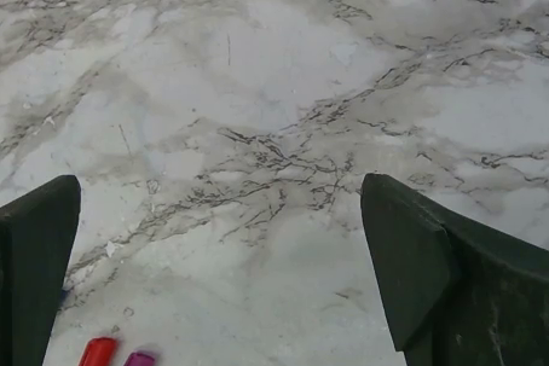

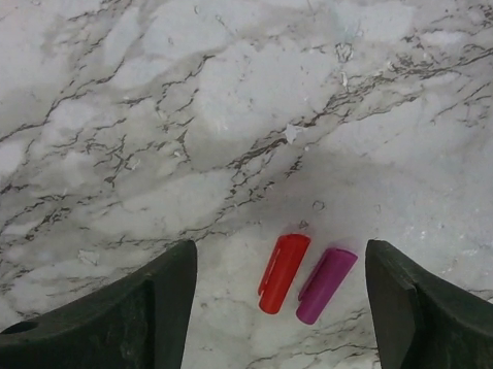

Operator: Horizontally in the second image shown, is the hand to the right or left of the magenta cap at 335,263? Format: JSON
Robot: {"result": "left"}
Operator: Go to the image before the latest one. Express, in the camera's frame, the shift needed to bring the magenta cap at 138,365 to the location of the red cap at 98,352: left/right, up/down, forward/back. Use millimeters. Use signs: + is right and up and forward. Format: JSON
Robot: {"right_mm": -23, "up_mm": 5, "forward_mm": 4}
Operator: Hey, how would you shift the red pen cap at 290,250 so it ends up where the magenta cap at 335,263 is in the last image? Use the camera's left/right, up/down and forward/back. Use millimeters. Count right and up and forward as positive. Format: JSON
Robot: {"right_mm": 22, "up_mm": -6, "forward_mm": 1}
